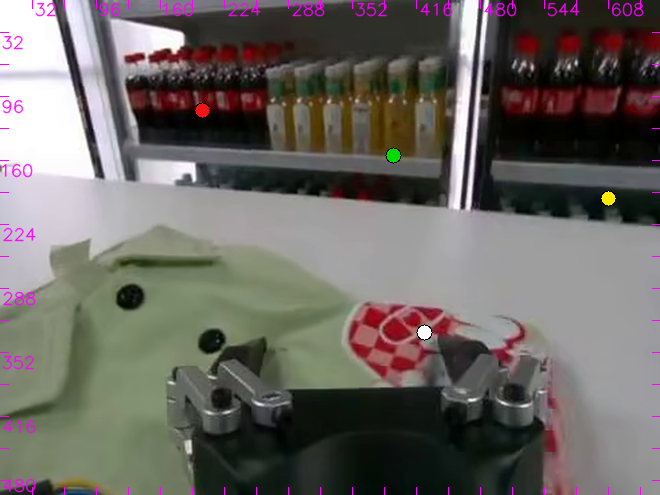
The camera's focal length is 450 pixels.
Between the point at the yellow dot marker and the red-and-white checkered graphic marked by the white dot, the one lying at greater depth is the point at the yellow dot marker.
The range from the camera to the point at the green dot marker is 101.0 centimetres.
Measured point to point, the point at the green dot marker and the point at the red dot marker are 50.9 centimetres apart.
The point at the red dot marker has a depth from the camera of 114.9 centimetres.
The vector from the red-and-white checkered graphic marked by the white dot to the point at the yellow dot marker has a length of 97.6 centimetres.
